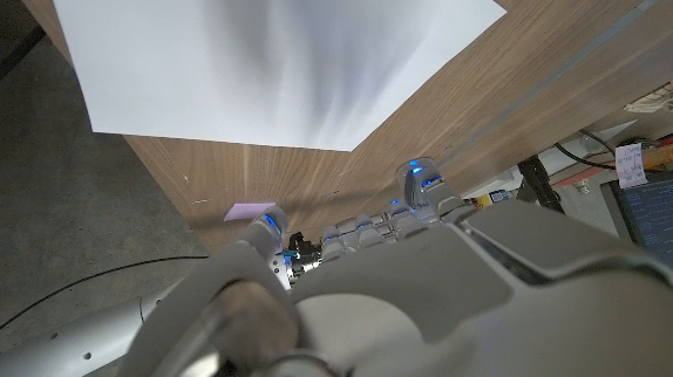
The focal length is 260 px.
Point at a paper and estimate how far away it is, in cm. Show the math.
Pixel: (256, 49)
Opposite edges: (72, 53), (457, 53)
Span in pixels = 457 - 72 = 385 px
Physical span ≈ 29.2 cm
Depth = focal length × physical span / span in pixels = 260 × 29.2 / 385 = 19.7 cm
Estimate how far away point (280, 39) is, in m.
0.19
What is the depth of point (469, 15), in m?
0.20
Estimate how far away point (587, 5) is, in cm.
22.2
